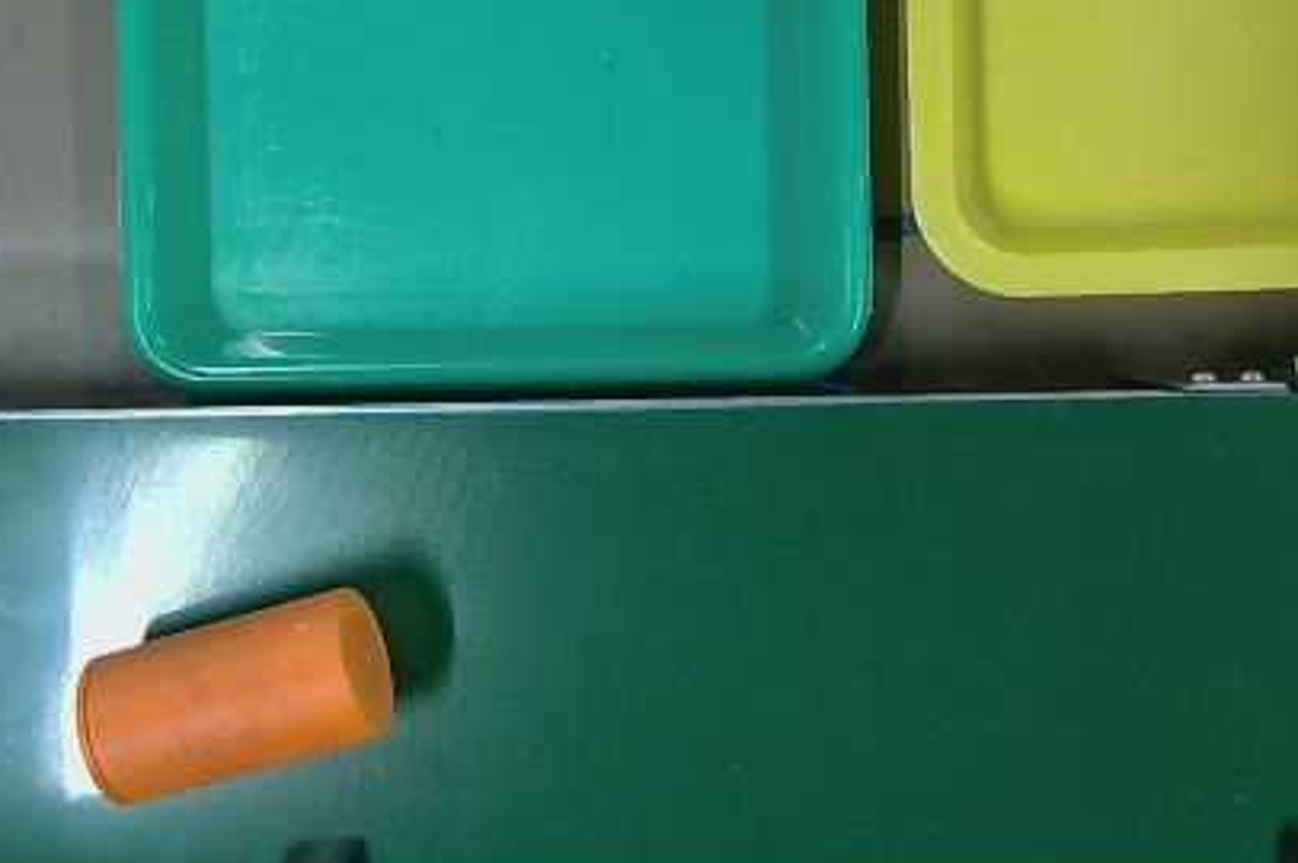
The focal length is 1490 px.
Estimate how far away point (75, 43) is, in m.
0.526
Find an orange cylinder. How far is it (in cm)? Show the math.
Position in the image: (244, 695)
Edge pixels: (80, 738), (385, 656)
Size in pixels = √((385 − 80)² + (738 − 656)²) = 316 px
Real size ≈ 9.3 cm
Distance = focal length × real size / size in pixels = 1490 × 9.3 / 316 = 43.9 cm
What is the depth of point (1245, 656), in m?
0.453
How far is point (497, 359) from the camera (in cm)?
50.2
